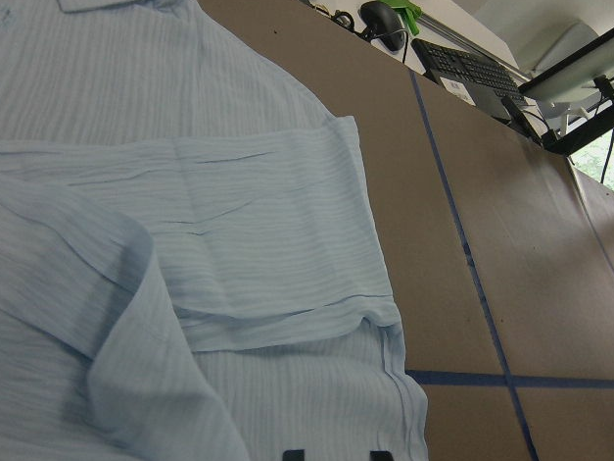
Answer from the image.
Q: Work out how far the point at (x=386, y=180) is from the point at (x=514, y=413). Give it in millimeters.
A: around 227 millimeters
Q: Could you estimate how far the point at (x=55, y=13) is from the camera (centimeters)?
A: around 28.7 centimeters
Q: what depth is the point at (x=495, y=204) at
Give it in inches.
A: around 21.8 inches
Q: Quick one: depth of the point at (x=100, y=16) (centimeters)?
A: around 30.9 centimeters
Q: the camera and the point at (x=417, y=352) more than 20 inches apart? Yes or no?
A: no
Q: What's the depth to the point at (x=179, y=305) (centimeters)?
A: around 23.8 centimeters
